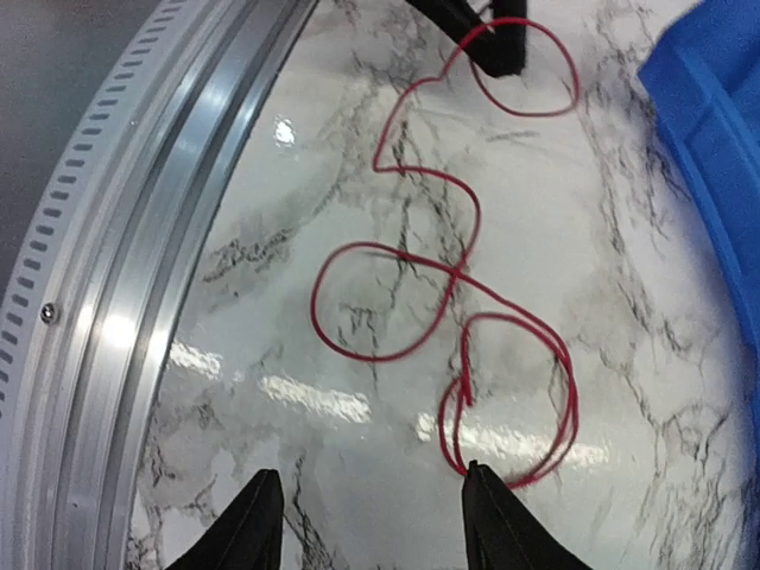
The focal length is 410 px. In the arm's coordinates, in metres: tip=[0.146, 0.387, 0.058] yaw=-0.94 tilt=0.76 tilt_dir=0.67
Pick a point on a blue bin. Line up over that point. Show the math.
Blue bin: pixel (701, 74)
Spot straight below the gripper: (378, 464)
Error right in the picture ≈ 0.138 m
Error up in the picture ≈ 0.137 m
Picture right, in the arm's axes = (cos(yaw), sin(yaw)) = (cos(-0.94), sin(-0.94)) = (0.590, -0.808)
Picture up, in the arm's axes = (-sin(yaw), cos(yaw)) = (0.808, 0.590)
Move = error right · picture right + error up · picture up = 0.138 · (0.590, -0.808) + 0.137 · (0.808, 0.590) = (0.192, -0.031) m
Goal = tip + move = (0.146, 0.387) + (0.192, -0.031) = (0.338, 0.356) m
Length of the move = √(0.192² + (-0.031)²) = 0.194 m
Already lined up (within 0.02 m)? 0.194 ≥ 0.02, so no
